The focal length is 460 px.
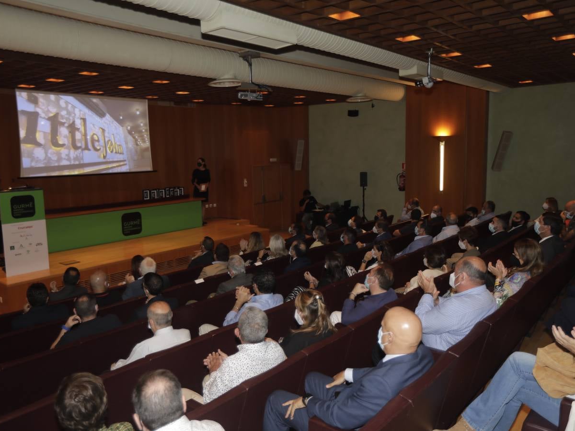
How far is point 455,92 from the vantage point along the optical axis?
34.9 feet

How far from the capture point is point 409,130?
11584mm

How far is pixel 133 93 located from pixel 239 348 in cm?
772

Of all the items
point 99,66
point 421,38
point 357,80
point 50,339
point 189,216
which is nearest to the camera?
point 50,339

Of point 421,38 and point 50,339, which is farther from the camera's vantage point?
point 421,38

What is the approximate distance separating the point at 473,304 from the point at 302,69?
18.3 feet

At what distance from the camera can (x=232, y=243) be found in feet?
33.4

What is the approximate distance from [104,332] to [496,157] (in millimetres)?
9485

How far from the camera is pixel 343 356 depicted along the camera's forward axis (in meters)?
3.29

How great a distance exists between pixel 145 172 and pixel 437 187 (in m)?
7.12

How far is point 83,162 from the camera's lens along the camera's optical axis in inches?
384

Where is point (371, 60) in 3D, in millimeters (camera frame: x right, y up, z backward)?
(1076, 1995, -5895)

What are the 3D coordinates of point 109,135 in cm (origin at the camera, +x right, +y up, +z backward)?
(-390, 174, -1003)

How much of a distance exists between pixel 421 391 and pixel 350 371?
1.88 ft

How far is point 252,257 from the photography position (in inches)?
264

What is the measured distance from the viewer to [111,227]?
9.39m

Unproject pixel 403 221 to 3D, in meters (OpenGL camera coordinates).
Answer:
(2.24, -0.12, -8.84)

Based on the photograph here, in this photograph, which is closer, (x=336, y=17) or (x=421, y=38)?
(x=336, y=17)

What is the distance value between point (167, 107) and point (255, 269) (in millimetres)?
7225

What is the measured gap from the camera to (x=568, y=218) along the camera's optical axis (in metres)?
7.01

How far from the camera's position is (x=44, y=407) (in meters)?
2.47

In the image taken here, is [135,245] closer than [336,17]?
No

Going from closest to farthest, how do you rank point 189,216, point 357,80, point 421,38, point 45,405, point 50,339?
point 45,405 → point 50,339 → point 421,38 → point 357,80 → point 189,216
